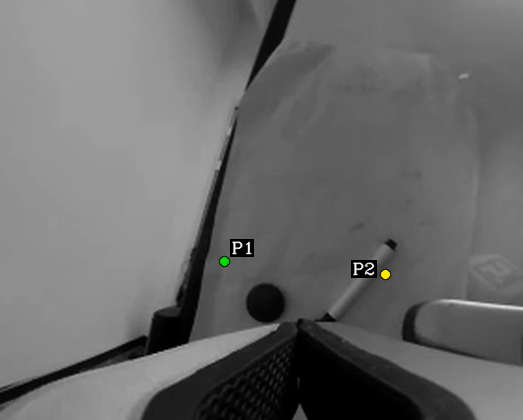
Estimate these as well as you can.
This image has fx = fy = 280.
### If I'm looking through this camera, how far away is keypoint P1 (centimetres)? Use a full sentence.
Keypoint P1 has a depth from the camera of 22.3 centimeters.

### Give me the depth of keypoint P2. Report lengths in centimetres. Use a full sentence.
Relative to the camera, keypoint P2 sits at a depth of 20.3 centimeters.

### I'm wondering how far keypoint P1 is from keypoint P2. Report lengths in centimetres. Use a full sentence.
A straight line from keypoint P2 to keypoint P1 would be 12.7 centimeters long.

